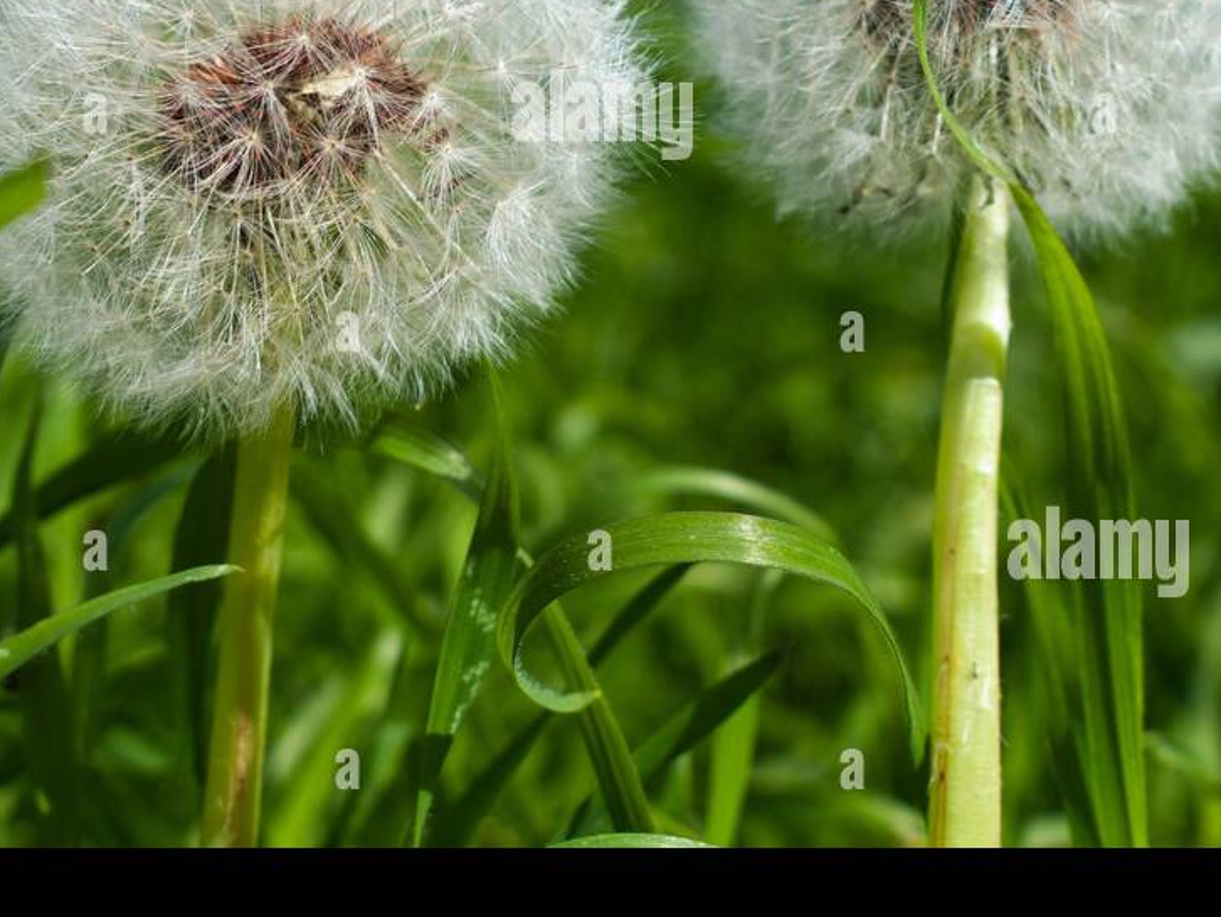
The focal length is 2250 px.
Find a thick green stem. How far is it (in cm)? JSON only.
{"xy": [967, 540], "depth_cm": 14.8}
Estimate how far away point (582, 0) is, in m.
0.16
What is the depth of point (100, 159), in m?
0.16
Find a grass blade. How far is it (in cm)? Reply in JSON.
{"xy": [681, 549], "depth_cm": 14.6}
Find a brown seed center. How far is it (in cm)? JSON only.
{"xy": [286, 110], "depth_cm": 15.3}
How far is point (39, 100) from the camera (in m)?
0.16
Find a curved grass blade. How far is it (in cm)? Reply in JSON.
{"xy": [1080, 477], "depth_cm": 16.2}
